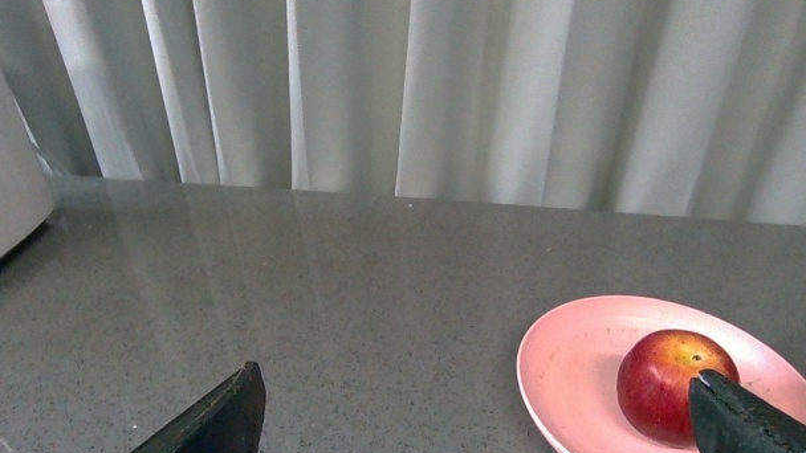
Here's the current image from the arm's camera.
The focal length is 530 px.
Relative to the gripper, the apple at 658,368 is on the right.
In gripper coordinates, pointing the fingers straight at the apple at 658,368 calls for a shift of 0.15 m to the right and 0.17 m down.
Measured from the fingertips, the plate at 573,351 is 0.38 m away.
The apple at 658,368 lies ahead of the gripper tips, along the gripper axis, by 0.20 m.
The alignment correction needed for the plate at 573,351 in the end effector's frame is 0.12 m to the right and 0.22 m down.
